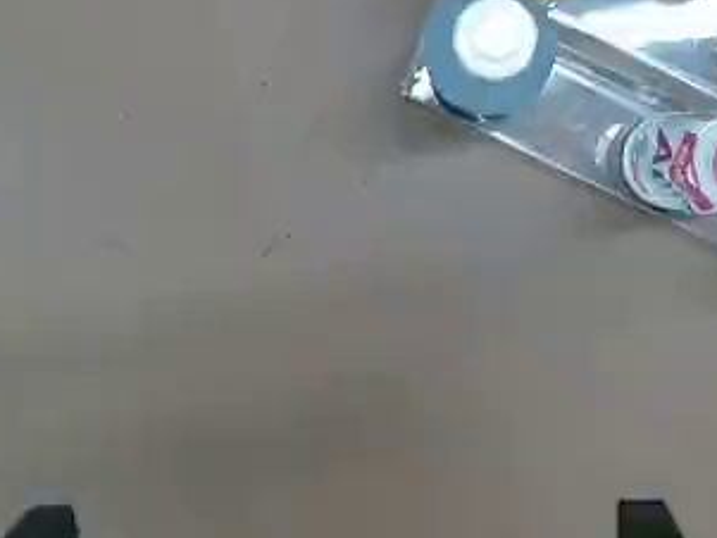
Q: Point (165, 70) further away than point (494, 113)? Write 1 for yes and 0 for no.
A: 1
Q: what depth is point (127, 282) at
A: roughly 68.8 centimeters
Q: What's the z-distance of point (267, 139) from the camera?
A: roughly 66.5 centimeters
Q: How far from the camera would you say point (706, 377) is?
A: roughly 66.1 centimeters
